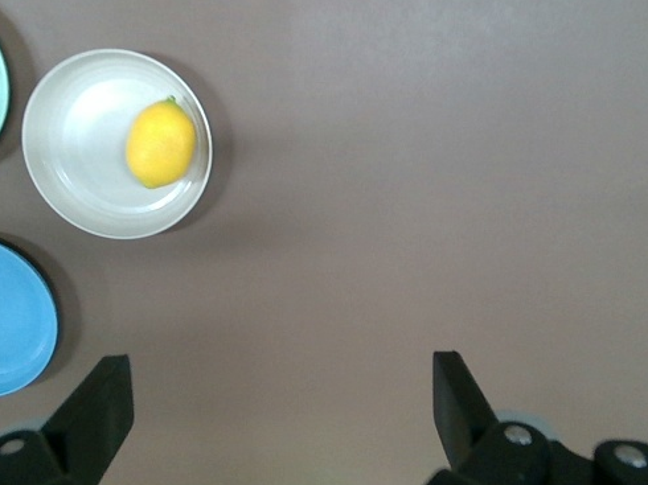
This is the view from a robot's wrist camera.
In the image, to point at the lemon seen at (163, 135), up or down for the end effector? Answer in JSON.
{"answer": "up"}

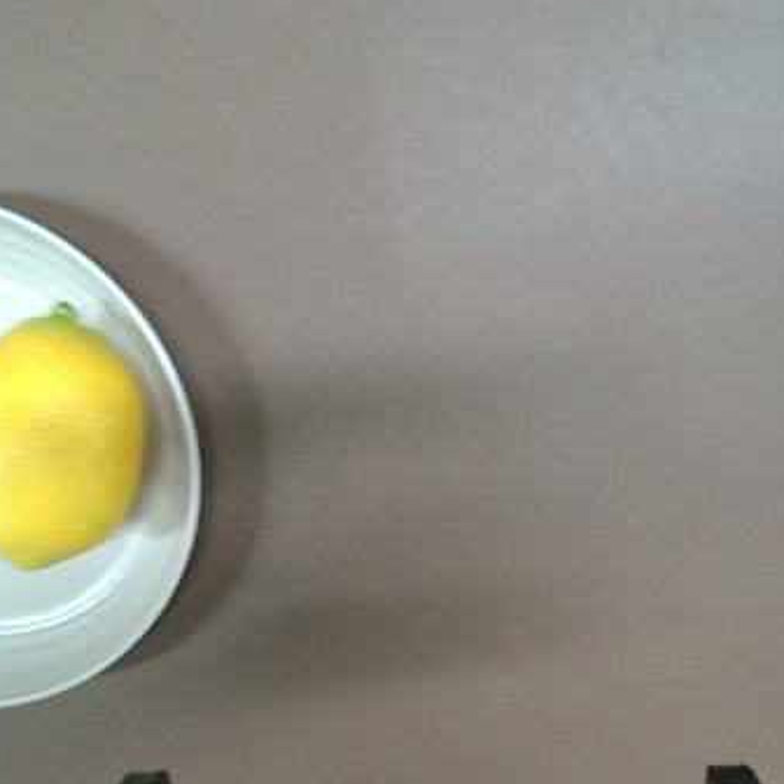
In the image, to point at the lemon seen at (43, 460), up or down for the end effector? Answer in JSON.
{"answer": "up"}

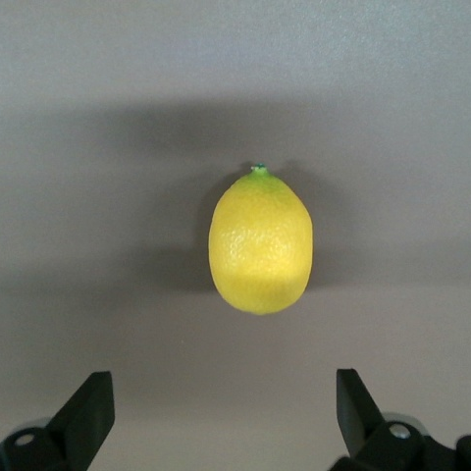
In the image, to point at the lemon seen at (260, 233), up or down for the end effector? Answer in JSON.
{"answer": "up"}

